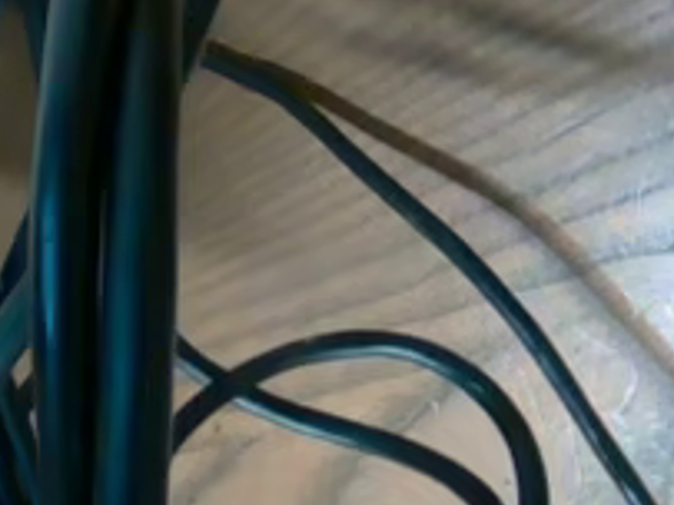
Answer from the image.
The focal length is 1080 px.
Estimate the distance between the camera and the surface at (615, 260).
235mm
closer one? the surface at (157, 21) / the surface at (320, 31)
the surface at (157, 21)
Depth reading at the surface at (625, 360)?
244mm
